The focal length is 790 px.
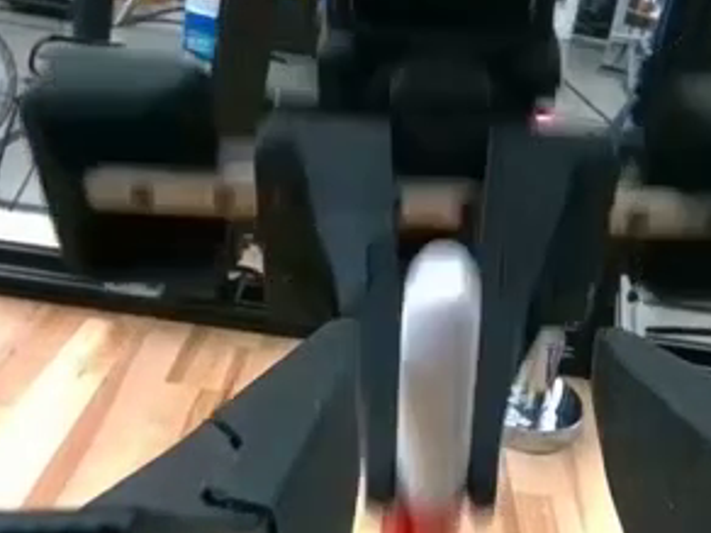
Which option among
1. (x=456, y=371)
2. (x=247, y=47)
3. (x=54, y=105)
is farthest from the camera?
(x=247, y=47)

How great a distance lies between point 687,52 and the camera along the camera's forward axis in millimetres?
587

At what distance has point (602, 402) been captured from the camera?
0.101m

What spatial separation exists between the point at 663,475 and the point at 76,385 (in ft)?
1.891

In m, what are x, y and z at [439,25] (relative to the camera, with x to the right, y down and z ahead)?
(0.020, -0.058, 0.186)

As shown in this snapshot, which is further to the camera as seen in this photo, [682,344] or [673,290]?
[682,344]

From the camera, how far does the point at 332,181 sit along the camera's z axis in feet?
0.540

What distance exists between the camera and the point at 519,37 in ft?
0.612

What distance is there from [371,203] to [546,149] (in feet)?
0.128

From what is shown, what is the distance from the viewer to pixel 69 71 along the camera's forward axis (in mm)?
179

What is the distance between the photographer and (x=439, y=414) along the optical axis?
0.404 ft

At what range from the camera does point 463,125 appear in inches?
7.30

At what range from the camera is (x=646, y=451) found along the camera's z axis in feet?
0.285

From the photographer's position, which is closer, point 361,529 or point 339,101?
point 339,101

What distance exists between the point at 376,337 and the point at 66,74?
0.095 m

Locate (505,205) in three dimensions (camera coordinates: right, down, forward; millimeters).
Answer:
(31, -13, 161)

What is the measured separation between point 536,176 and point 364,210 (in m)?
0.037

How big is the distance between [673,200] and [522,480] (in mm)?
420

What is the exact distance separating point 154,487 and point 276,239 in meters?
0.119

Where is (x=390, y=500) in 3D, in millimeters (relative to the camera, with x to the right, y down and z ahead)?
(6, 37, 129)

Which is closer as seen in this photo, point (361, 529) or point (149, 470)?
point (149, 470)

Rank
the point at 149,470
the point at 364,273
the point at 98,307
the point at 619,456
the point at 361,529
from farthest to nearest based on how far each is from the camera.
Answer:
the point at 98,307
the point at 361,529
the point at 364,273
the point at 619,456
the point at 149,470

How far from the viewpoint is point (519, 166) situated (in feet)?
0.536
